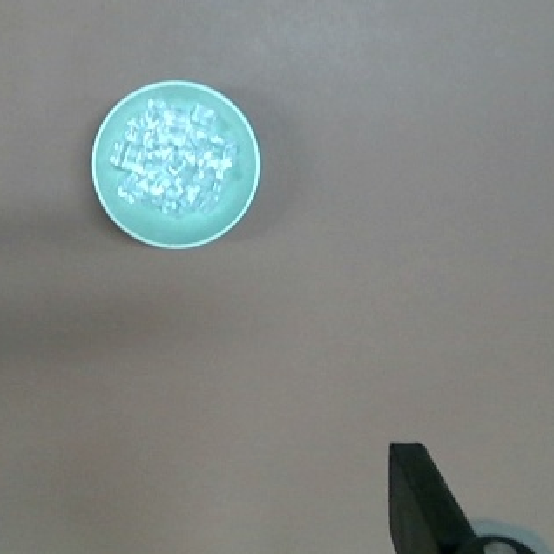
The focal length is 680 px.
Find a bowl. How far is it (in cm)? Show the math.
Pixel: (103, 164)
Endpoints: (91, 164), (260, 164)
Size in pixels = 260 - 91 = 169 px
Actual size ≈ 13.7 cm
Distance from the camera = focal length * actual size / size in pixels = 680 * 13.7 / 169 = 55.1 cm
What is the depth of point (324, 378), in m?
0.632
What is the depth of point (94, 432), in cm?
62.6
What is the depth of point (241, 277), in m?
0.612
